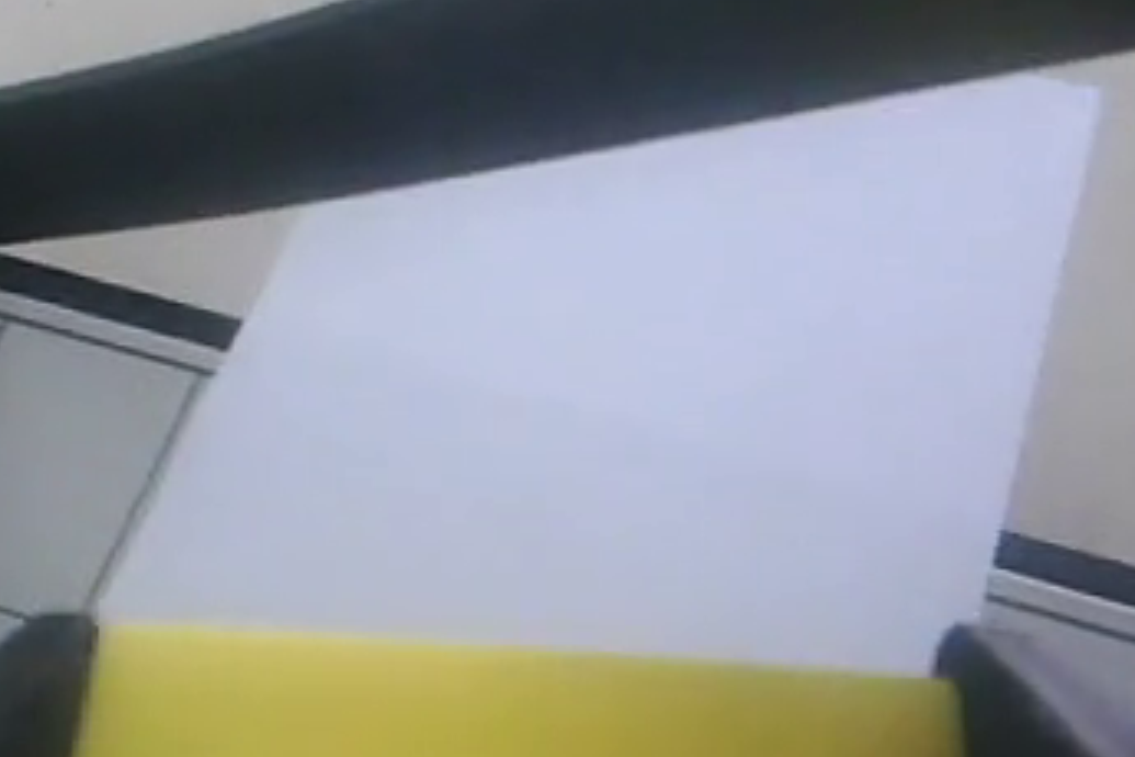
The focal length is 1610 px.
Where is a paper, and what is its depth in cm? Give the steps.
Position in the image: (672, 393)
Edges: (247, 326), (1035, 381)
Span in pixels = √((1035 − 247)² + (381 − 326)²) = 790 px
Actual span ≈ 11.5 cm
Distance from the camera = focal length × actual span ÷ span in pixels = 1610 × 11.5 ÷ 790 = 23.4 cm
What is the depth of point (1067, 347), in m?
0.26
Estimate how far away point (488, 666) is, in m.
0.11
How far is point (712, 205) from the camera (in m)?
0.25
